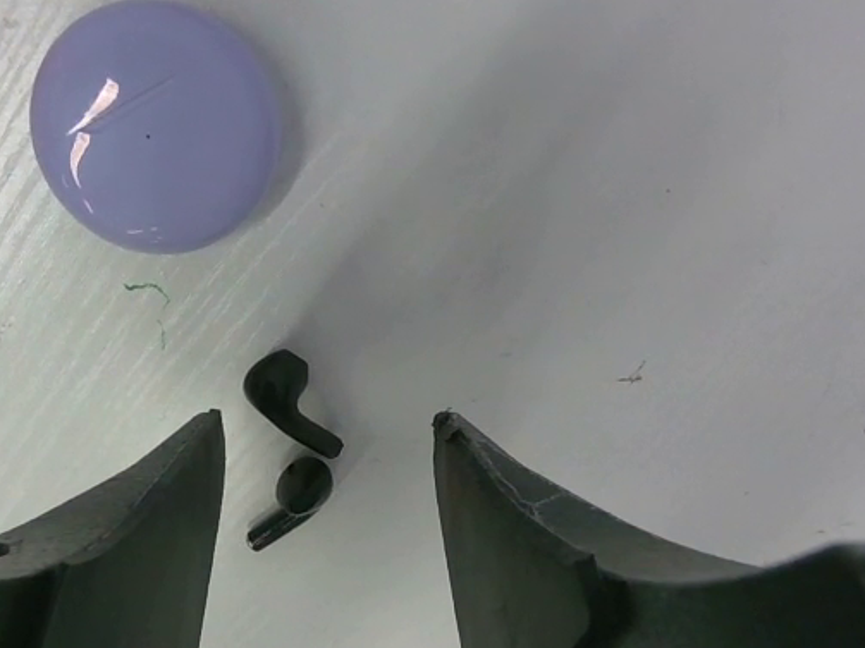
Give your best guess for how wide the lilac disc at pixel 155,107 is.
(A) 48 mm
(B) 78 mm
A
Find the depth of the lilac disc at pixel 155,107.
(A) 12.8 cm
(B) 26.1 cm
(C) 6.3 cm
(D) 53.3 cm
A
